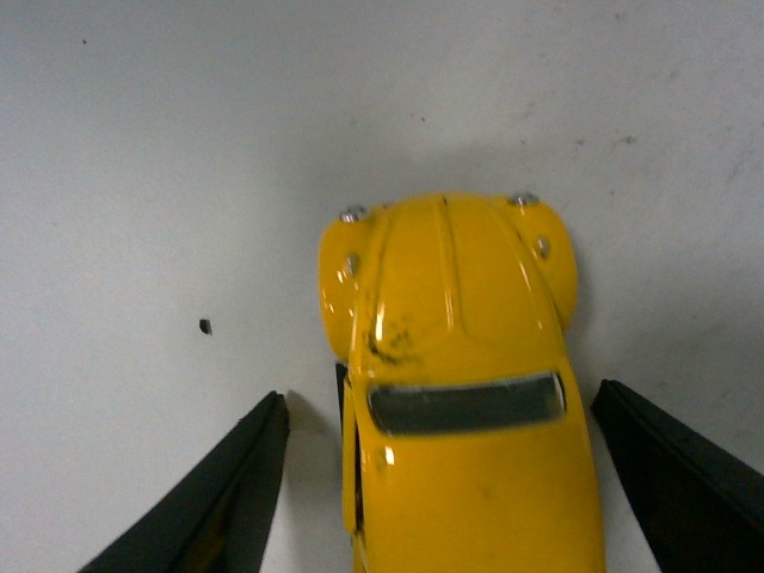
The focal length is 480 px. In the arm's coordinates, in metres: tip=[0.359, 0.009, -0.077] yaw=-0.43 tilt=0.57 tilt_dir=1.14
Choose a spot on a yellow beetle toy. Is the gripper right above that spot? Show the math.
Yellow beetle toy: pixel (461, 382)
Spot straight below the gripper: (419, 398)
Offset right in the image ≈ 0.005 m
Offset up in the image ≈ 0.007 m
Image right, in the arm's axes = (cos(yaw), sin(yaw)) = (cos(-0.43), sin(-0.43)) = (0.909, -0.417)
Image up, in the arm's axes = (-sin(yaw), cos(yaw)) = (0.417, 0.909)
Move = offset right · image right + offset up · image up = 0.005 · (0.909, -0.417) + 0.007 · (0.417, 0.909) = (0.007, 0.004) m
New position = tip + move = (0.359, 0.009) + (0.007, 0.004) = (0.366, 0.013) m
Distance to move = √(0.007² + 0.004²) = 0.008 m
Lined up (within 0.02 m)? 0.008 < 0.02, so yes
